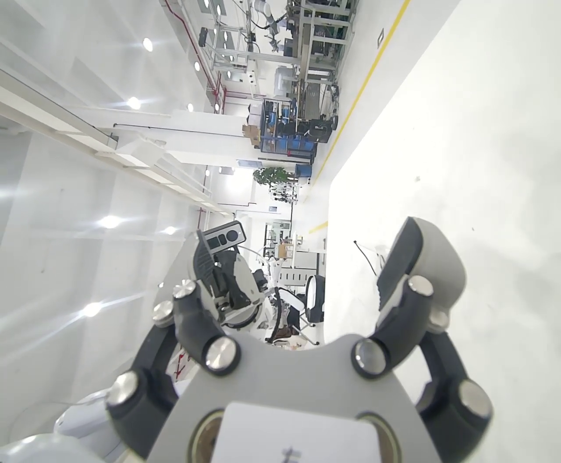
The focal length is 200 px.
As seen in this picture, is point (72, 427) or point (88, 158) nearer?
point (72, 427)

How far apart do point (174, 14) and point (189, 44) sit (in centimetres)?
60.8

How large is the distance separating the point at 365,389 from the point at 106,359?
6.760 meters

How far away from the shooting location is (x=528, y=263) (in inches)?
5.46

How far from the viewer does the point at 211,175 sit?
7.002m

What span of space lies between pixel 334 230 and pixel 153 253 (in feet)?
21.608

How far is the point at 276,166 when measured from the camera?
229.96 inches

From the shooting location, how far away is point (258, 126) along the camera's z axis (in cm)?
437.7

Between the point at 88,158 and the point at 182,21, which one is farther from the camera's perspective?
the point at 182,21

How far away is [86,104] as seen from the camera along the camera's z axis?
3487 mm

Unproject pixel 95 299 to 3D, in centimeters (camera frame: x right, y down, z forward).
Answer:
(-429.4, 176.5, 415.2)

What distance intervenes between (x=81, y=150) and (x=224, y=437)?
19.587ft

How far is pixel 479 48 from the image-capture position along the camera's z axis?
0.624 feet

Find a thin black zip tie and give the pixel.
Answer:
[364,255]

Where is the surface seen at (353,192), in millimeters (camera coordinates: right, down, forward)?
(152, -65, 525)

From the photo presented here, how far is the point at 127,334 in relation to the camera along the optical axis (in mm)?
4837

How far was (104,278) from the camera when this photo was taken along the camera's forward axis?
433.8 cm

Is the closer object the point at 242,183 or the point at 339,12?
the point at 339,12
